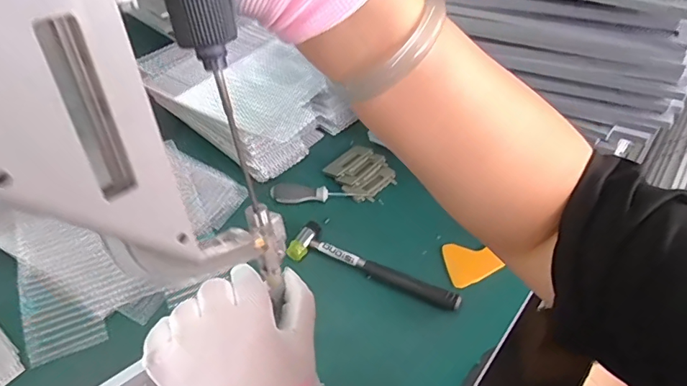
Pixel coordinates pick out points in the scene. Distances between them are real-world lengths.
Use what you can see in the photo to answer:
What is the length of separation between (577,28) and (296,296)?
379 millimetres

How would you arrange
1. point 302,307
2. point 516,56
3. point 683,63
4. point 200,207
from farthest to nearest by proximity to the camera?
1. point 200,207
2. point 516,56
3. point 683,63
4. point 302,307

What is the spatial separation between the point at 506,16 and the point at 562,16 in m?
0.06

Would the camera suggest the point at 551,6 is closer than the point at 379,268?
Yes

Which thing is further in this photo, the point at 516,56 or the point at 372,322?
the point at 372,322

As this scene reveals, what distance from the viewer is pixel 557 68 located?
0.52 metres

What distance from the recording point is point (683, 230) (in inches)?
10.15

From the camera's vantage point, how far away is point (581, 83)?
52.3 cm

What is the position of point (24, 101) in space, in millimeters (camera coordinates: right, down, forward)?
(-102, -29, 158)

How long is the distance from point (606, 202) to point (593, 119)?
302mm

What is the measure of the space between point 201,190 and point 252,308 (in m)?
0.45

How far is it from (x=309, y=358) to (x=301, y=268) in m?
0.31

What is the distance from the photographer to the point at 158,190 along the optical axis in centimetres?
20.0

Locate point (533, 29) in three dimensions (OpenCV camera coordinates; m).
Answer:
(0.199, -0.170, 0.505)

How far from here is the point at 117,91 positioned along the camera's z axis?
179mm

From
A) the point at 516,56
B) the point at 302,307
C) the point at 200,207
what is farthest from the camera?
the point at 200,207

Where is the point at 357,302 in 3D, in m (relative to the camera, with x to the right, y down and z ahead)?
(0.019, 0.143, 0.627)

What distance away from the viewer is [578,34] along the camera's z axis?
1.591 ft

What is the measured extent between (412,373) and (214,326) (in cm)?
32.2

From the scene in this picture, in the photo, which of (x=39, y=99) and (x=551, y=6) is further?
(x=551, y=6)

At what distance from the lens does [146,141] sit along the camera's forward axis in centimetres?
19.2

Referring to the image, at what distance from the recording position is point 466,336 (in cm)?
58.6

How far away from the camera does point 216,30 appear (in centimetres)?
22.0
